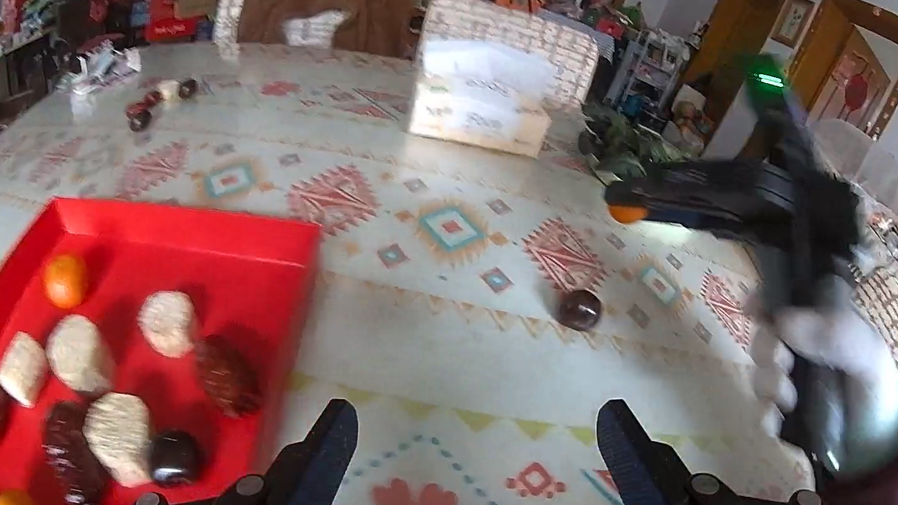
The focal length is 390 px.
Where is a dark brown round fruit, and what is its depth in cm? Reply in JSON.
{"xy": [579, 311], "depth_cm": 23.5}
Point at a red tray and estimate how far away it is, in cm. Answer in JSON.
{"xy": [248, 271], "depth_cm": 20.1}
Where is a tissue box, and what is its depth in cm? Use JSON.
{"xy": [474, 111], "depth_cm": 34.8}
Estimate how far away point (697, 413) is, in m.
0.23
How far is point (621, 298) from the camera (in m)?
0.29
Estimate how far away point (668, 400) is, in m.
0.23
